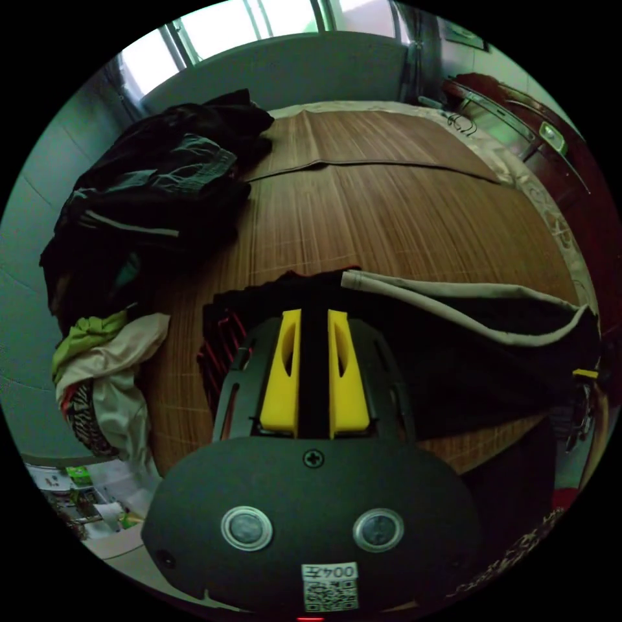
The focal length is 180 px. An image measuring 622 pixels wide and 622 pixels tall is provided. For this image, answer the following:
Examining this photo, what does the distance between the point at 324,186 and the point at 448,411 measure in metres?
0.65

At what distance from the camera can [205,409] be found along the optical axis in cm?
33.7

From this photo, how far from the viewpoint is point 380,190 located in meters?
0.45

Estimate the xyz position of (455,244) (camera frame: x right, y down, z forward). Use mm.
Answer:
(380, -193, 376)

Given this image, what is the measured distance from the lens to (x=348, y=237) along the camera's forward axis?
0.41 m

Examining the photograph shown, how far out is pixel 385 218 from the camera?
16.37 inches

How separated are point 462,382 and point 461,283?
0.763ft

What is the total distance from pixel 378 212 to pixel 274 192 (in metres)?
0.32

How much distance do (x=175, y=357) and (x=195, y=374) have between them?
8.2 cm

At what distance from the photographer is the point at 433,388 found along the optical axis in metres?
0.27

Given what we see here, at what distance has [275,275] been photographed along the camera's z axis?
40.5cm

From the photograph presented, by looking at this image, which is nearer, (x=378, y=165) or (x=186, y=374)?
(x=186, y=374)

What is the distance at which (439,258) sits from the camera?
37.1cm

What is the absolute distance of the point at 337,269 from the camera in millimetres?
390

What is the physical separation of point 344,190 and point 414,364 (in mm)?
490

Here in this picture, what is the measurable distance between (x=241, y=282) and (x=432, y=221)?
53.0cm

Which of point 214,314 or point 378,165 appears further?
point 378,165

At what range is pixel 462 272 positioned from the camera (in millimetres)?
355

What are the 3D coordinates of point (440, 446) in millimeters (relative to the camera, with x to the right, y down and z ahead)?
(257, 259, 257)

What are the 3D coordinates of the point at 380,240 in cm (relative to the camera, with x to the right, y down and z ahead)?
(16.2, -18.3, 40.0)
